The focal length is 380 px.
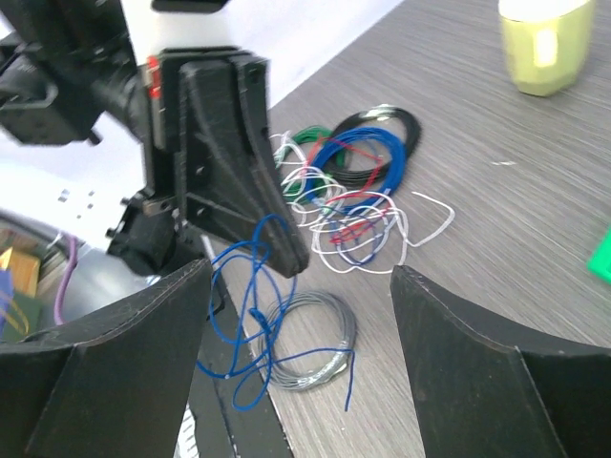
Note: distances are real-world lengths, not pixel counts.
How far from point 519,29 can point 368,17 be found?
0.458 metres

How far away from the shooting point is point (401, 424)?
339 millimetres

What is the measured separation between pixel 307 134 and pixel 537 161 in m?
0.335

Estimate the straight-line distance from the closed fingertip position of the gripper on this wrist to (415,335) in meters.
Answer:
0.051

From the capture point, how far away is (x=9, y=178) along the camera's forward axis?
0.411 m

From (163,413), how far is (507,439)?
8.5 centimetres

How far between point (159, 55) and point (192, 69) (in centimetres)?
1.8

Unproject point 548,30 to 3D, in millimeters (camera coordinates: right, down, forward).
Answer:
(238, -196, 365)

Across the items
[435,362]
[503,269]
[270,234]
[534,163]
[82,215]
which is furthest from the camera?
[82,215]

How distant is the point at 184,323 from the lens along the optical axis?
0.119 meters

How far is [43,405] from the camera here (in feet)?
0.190

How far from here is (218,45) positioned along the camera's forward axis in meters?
0.206

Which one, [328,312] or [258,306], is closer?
[328,312]

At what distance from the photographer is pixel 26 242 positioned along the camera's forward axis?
84.0 centimetres

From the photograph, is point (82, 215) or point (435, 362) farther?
point (82, 215)

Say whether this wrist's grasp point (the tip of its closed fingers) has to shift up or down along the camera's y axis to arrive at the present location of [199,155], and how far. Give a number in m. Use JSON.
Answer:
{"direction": "up", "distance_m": 0.060}

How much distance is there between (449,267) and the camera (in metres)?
0.395

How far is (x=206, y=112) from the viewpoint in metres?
0.190

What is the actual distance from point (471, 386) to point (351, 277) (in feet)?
1.206

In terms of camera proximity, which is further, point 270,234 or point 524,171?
point 524,171

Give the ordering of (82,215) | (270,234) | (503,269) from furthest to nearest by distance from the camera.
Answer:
(82,215) → (503,269) → (270,234)

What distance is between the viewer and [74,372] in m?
0.063

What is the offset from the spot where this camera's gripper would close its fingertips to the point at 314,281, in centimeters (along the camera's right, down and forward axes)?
(1.2, 4.9, 31.8)

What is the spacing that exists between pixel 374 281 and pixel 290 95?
0.443 m

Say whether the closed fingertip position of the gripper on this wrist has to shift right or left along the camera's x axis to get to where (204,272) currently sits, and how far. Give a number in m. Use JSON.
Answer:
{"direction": "left", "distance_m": 0.036}

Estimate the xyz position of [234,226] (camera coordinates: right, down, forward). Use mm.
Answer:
(-44, -1, 228)

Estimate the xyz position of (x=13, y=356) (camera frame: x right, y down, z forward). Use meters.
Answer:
(-0.040, 0.017, 0.050)
